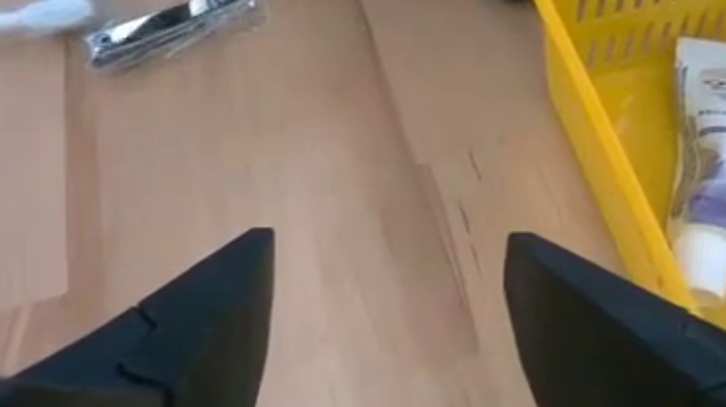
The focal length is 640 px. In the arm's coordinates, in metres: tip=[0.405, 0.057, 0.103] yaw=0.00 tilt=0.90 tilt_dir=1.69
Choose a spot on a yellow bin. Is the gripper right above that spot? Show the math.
Yellow bin: pixel (645, 2)
Where the gripper would land: (428, 381)
Error right in the picture ≈ 0.085 m
Error up in the picture ≈ 0.118 m
Picture right, in the arm's axes = (cos(yaw), sin(yaw)) = (cos(0.00), sin(0.00)) = (1.000, 0.000)
Picture up, in the arm's axes = (-sin(yaw), cos(yaw)) = (0.000, 1.000)
Move = error right × picture right + error up × picture up = 0.085 × (1.000, 0.000) + 0.118 × (0.000, 1.000) = (0.085, 0.118) m
New position = tip + move = (0.405, 0.057) + (0.085, 0.118) = (0.490, 0.175) m
Distance to move = √(0.085² + 0.118²) = 0.145 m
Lined up (within 0.02 m)? 0.145 ≥ 0.02, so no
